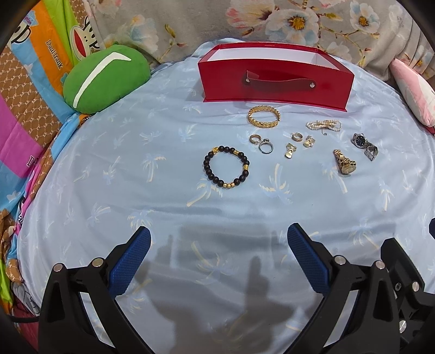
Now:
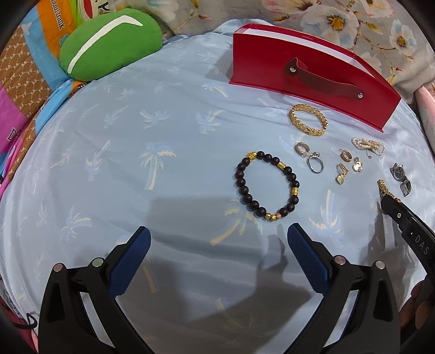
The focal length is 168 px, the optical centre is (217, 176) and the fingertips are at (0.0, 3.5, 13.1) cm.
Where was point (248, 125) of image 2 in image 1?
[214, 130]
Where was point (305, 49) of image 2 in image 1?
[255, 61]
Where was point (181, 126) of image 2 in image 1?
[168, 139]
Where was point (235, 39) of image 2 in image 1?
[200, 67]
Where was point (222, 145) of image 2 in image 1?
[195, 147]
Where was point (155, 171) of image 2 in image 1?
[152, 170]
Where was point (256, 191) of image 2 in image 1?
[218, 171]
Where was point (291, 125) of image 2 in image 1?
[248, 124]
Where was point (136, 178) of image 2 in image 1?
[140, 177]
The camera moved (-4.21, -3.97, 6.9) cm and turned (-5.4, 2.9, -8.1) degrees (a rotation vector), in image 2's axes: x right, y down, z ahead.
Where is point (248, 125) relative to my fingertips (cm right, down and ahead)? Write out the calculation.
Match in image 1: (214, 130)
Lens distortion: small
With the camera's turn undone = (214, 130) rotated by (5.4, -2.9, 8.1) degrees = (213, 112)
Parallax in x = 213 − 248 = -35 px
Pixels from centre = 213 − 217 = -4 px
Depth = (focal length × move right − pixels from centre × move ahead) ÷ parallax = (168 × (-4.21) − (-4) × 6.9) ÷ (-35) = (-707.28 − (-27.6)) ÷ (-35) = -679.68 ÷ (-35) = 19.4 cm
Right of the camera ≈ 3.8 cm
Down from the camera ≈ -6.2 cm
From the fingertips = (right, down, depth) − fingertips = (3.8, -6.2, 19.4) − (0.0, 3.5, 13.1) = (3.8, -9.7, 6.3) cm
If I closed now, would that point be between the fingertips? no
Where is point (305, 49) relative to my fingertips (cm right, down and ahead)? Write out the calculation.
Match in image 1: (255, 61)
Lens distortion: too large to triangulate
Depth ≈ 16.3 cm
Right of the camera ≈ 12.7 cm
Down from the camera ≈ -18.1 cm
From the fingertips = (right, down, depth) − fingertips = (12.7, -18.1, 16.3) − (0.0, 3.5, 13.1) = (12.7, -21.6, 3.2) cm
If I closed now, would that point be between the fingertips? no
